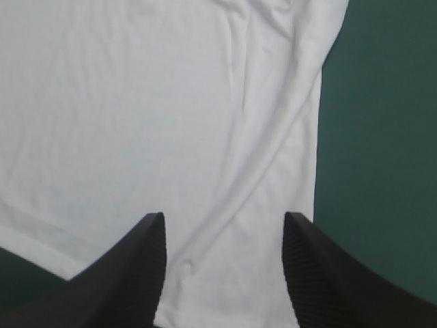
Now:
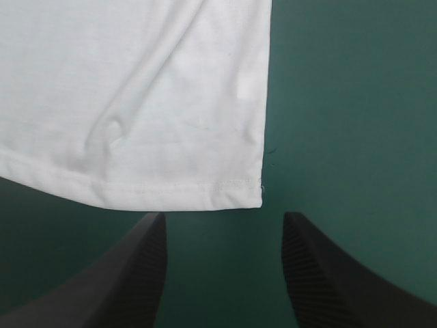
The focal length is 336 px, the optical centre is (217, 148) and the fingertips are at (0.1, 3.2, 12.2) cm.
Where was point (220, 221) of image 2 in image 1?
out of view
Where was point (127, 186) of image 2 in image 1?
[193, 316]
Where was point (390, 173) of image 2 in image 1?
out of view
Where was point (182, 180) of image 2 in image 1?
[238, 317]
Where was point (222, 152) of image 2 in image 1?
[272, 296]
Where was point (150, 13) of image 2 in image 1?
[220, 177]
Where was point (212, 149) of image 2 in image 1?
[264, 292]
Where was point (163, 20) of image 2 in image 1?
[230, 184]
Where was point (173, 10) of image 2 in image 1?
[238, 178]
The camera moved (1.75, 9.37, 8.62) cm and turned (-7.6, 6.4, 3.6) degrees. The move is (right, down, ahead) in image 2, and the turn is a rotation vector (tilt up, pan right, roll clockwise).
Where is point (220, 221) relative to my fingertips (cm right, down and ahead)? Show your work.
Match in image 1: out of view, so can't triangulate
Estimated depth ~ 26.8 cm
Right of the camera = (x - centre x) * depth / focal length = (220 - 217) * 26.8 / 336 = 0.2 cm
Down from the camera = (y - centre y) * depth / focal length = (221 - 148) * 26.8 / 336 = 5.8 cm
From the fingertips = (right, down, depth) - fingertips = (0.2, 5.8, 26.8) - (0.1, 3.2, 12.2) = (0.1, 2.6, 14.6) cm
If I closed now, would that point be between the fingertips? no
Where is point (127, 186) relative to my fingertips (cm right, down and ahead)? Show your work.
Match in image 1: (193, 316)
Lens distortion: small
Without the rotation = (193, 316) rotated by (7.6, -6.4, -3.6) degrees = (166, 267)
Parallax in y = 267 - 186 = 81 px
Pixels from centre = 267 - 148 = 119 px
Depth = (focal length * move down - pixels from centre * move ahead) / parallax = (336 * 9.37 - 119 * 8.62) / 81 = (3148.32 - 1025.78) / 81 = 2122.54 / 81 = 26.2 cm
Right of the camera = (x - centre x) * depth / focal length = (127 - 217) * 26.2 / 336 = -7.0 cm
Down from the camera = (y - centre y) * depth / focal length = (186 - 148) * 26.2 / 336 = 3.0 cm
From the fingertips = (right, down, depth) - fingertips = (-7.0, 3.0, 26.2) - (0.1, 3.2, 12.2) = (-7.1, -0.2, 14.0) cm
If I closed now, would that point be between the fingertips? no
